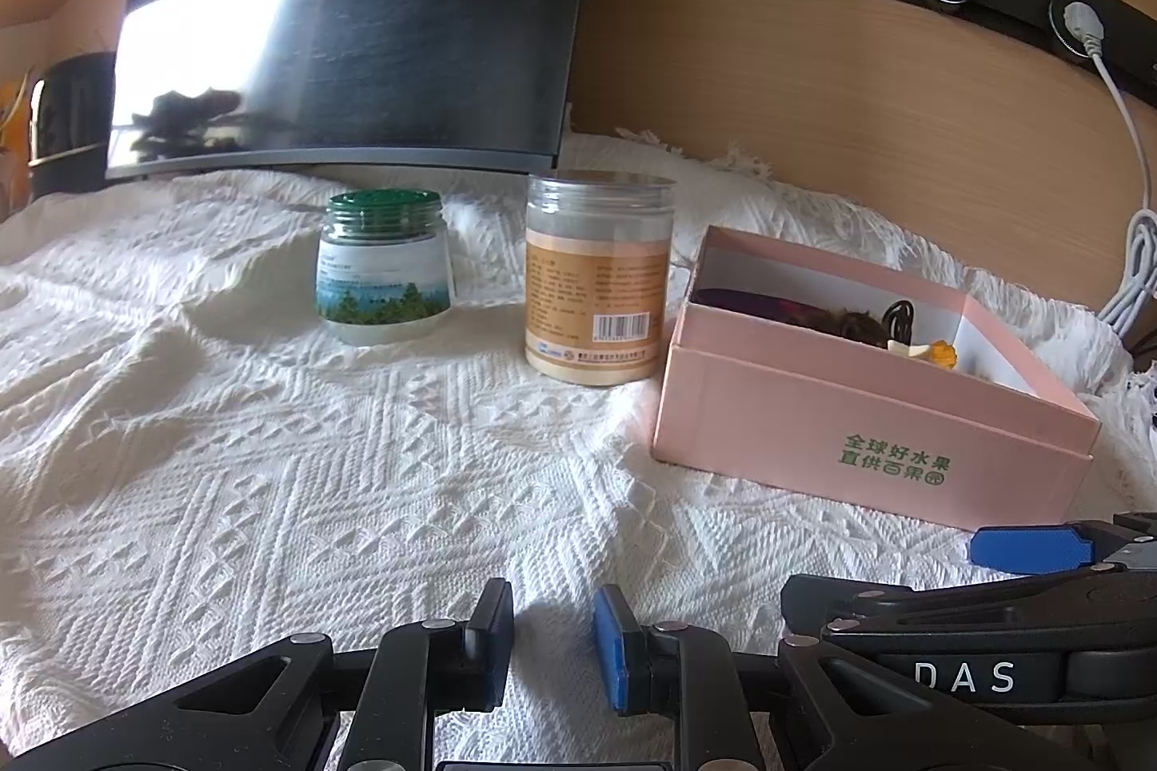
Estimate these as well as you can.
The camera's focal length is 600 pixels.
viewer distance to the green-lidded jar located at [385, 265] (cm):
29
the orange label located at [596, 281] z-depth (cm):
26
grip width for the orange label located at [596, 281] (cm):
7
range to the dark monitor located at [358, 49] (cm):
42
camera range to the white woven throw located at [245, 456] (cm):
22
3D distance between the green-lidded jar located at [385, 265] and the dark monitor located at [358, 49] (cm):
30
